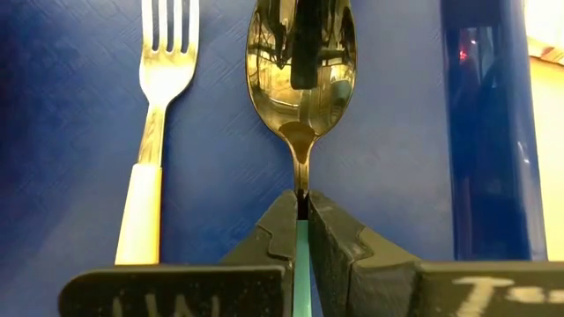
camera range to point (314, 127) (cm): 11.1
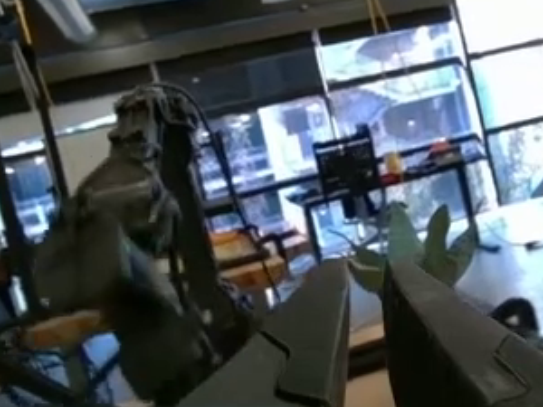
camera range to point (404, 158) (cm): 463.7
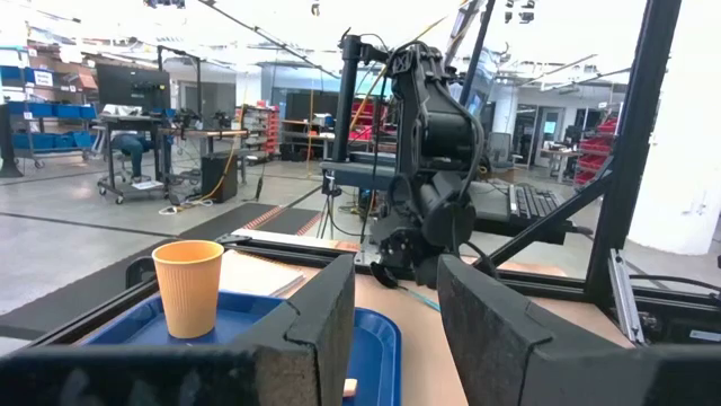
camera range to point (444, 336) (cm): 56.0
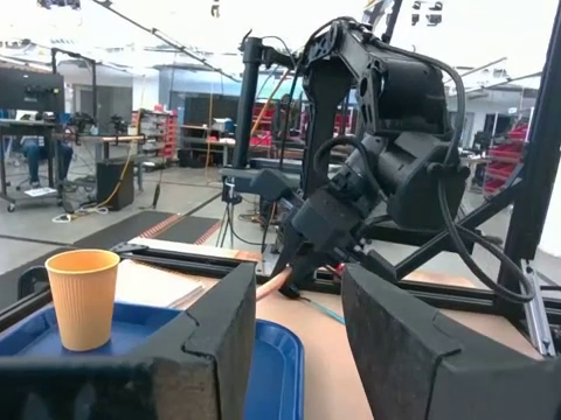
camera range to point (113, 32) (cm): 485.0
